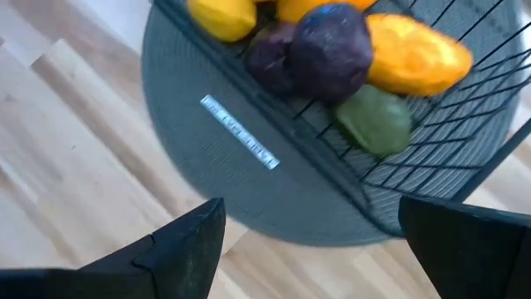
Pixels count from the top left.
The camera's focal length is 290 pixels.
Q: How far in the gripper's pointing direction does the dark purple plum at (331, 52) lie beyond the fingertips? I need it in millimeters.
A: 102 millimeters
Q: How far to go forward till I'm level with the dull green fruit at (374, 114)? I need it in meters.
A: 0.132 meters
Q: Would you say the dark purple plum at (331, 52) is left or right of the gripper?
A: Right
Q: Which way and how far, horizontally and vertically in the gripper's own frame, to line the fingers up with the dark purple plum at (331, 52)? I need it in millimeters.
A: 18 millimeters right; 56 millimeters up
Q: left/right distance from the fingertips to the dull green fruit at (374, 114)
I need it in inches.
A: 2.3 inches right
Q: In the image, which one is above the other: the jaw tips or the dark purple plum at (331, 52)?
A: The dark purple plum at (331, 52)
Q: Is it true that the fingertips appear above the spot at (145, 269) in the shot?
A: Yes
